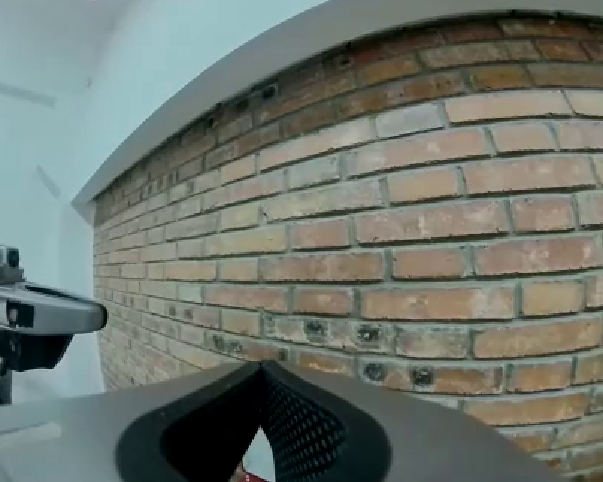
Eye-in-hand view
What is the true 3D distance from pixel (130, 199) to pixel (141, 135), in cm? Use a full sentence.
The distance separating pixel (130, 199) and pixel (141, 135) is roughly 35.6cm.
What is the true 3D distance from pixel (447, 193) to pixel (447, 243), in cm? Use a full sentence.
The distance separating pixel (447, 193) and pixel (447, 243) is roughly 7.5cm.
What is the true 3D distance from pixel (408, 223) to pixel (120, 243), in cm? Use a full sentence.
The distance separating pixel (408, 223) and pixel (120, 243) is roughly 102.6cm.
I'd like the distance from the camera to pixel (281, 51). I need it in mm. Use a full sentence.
Seen from the camera, pixel (281, 51) lies at a depth of 360mm.
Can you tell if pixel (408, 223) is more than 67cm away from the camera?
No.
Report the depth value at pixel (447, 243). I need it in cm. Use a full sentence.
The camera is separated from pixel (447, 243) by 31.4cm.
